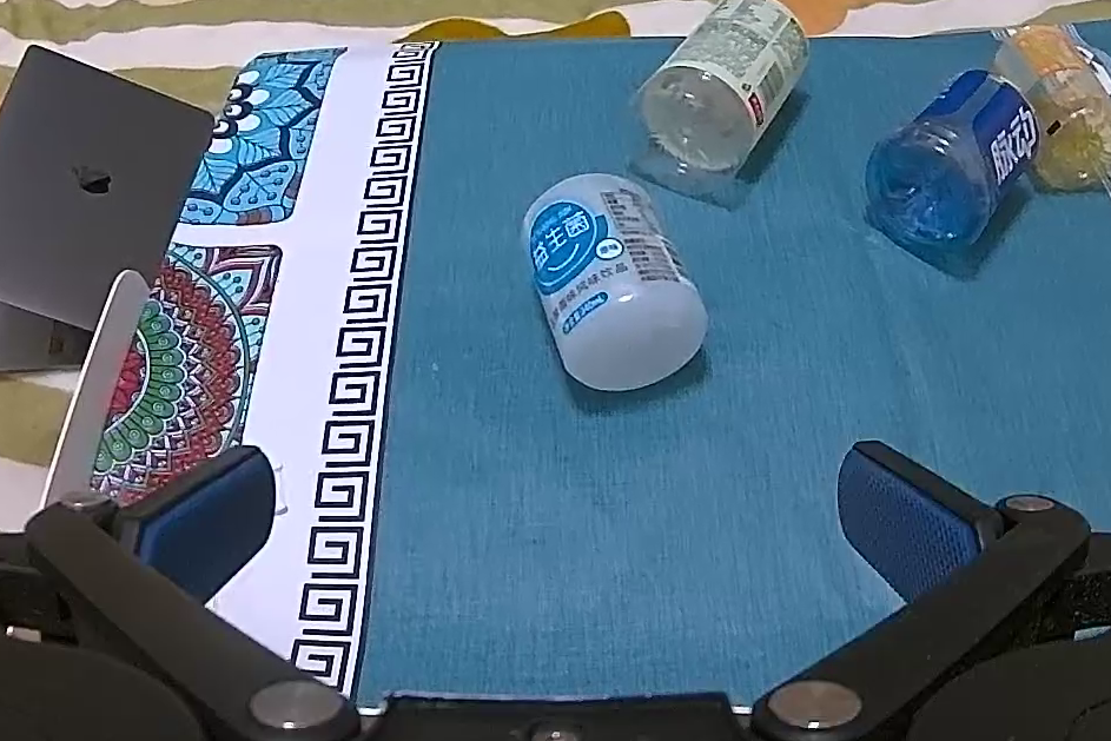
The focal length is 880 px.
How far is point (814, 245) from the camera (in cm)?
41.6
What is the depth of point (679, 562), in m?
0.316
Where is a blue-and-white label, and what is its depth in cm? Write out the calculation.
Position in the image: (563, 239)
Edges: (533, 269), (591, 211)
Apparent size = √((591 - 533)² + (269 - 211)²) = 82 px
Physical size ≈ 3.3 cm
Depth = focal length × physical size / apparent size = 880 × 3.3 / 82 = 35.4 cm
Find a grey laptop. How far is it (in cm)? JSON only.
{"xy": [86, 165], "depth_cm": 67.8}
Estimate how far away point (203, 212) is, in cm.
44.8
